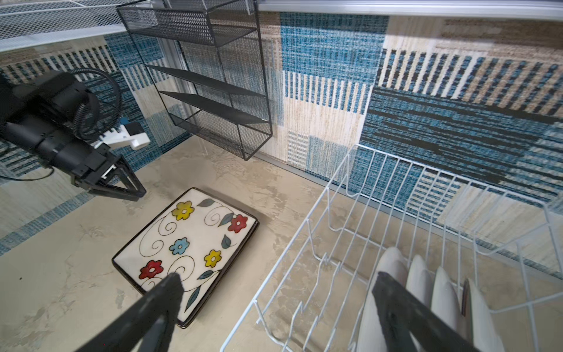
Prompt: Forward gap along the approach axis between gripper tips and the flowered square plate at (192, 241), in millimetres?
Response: Around 252 millimetres to go.

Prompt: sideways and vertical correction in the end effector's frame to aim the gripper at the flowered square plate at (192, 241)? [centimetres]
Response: Aligning the claw with the flowered square plate at (192, 241) in the end effector's frame takes 18.5 centimetres left and 21.8 centimetres down.

